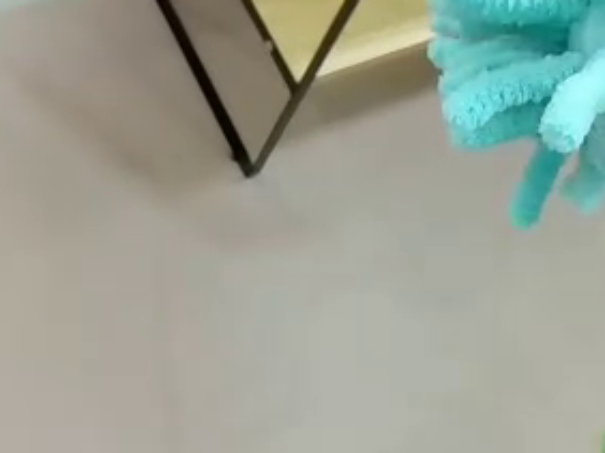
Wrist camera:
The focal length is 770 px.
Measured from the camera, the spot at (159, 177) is 67 cm away.
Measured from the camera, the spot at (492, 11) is 14 cm away.
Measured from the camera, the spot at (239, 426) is 62 cm away.
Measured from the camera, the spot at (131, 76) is 69 cm away.
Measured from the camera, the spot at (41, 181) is 61 cm away.
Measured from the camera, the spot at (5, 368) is 54 cm away.
